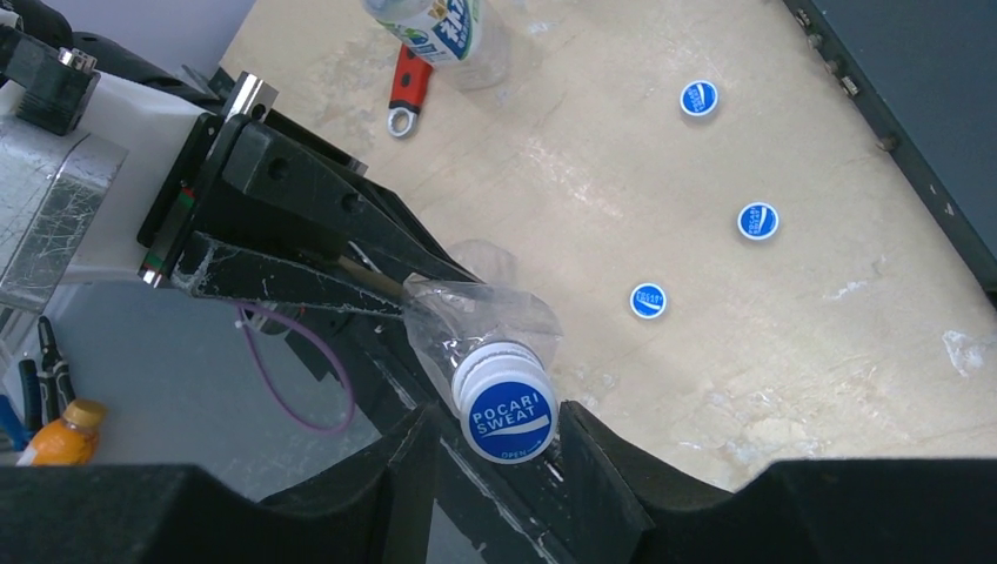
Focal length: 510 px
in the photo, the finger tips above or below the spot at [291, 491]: Above.
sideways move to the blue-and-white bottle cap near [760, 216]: 199 millimetres right.
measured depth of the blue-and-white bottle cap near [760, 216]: 390 millimetres.
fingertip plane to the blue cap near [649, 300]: 218 millimetres.
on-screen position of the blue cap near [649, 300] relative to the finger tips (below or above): Above.
